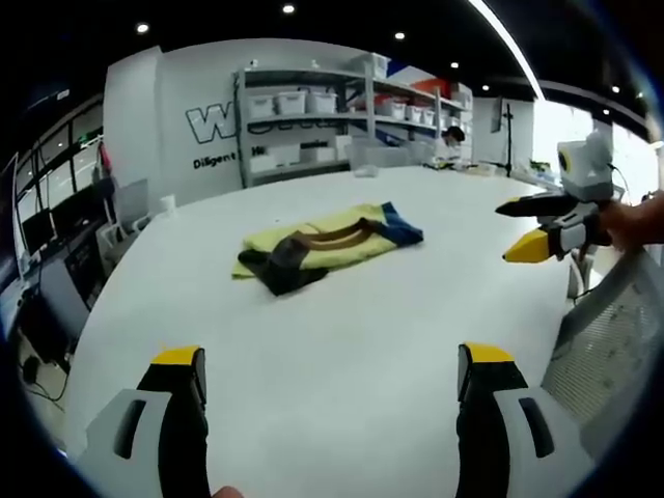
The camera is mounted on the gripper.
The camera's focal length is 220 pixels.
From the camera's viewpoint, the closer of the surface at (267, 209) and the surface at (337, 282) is the surface at (337, 282).
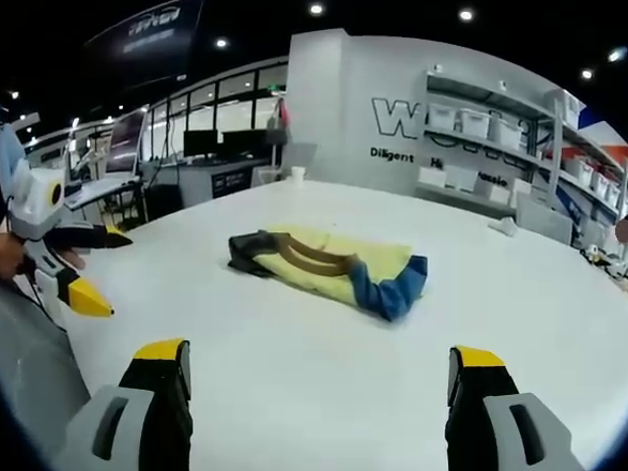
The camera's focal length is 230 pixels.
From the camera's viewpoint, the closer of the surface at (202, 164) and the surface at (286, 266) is the surface at (286, 266).
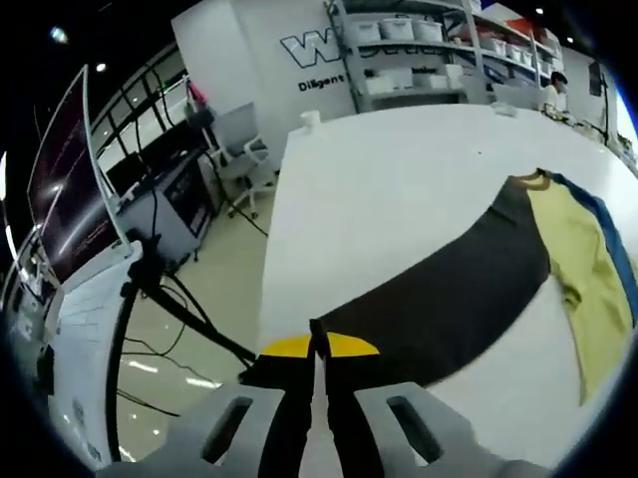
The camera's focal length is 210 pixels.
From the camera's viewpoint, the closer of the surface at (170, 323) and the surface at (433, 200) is the surface at (433, 200).
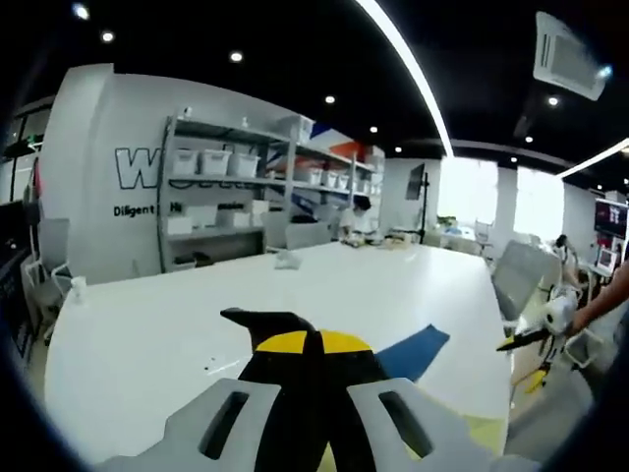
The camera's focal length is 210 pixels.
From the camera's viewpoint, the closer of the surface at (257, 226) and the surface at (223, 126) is the surface at (223, 126).
